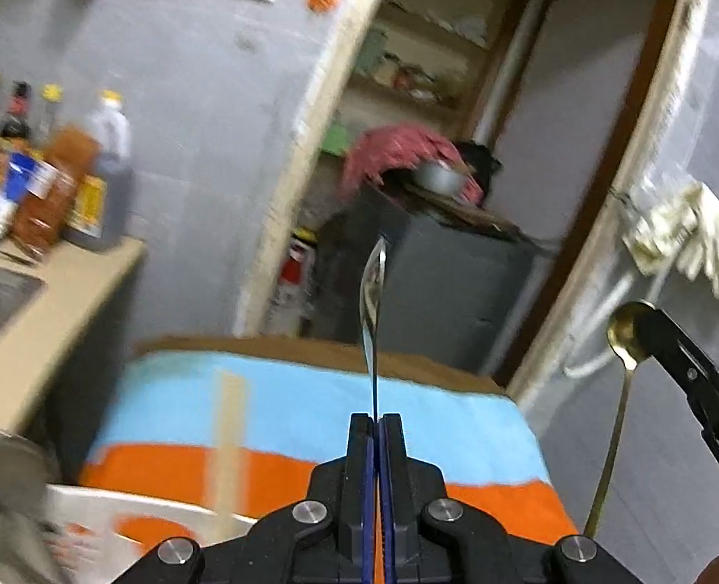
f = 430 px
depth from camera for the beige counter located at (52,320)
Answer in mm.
422 millimeters

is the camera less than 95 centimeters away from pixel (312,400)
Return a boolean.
True

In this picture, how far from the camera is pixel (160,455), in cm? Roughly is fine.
32 centimeters

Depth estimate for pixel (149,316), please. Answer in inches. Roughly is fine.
30 inches

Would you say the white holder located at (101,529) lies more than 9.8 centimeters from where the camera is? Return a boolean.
True

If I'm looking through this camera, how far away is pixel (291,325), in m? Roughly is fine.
1.85 meters

